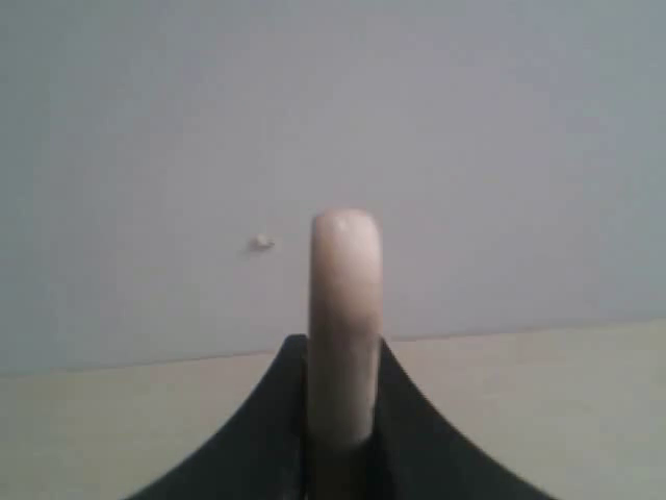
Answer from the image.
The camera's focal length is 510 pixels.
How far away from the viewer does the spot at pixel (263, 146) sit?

about 439 millimetres

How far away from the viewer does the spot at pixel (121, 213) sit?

about 471 millimetres

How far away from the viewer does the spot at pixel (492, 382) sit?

about 457 millimetres

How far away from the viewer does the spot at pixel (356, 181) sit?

about 450 millimetres

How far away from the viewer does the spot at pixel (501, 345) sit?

about 499 millimetres

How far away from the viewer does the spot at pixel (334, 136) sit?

about 434 millimetres

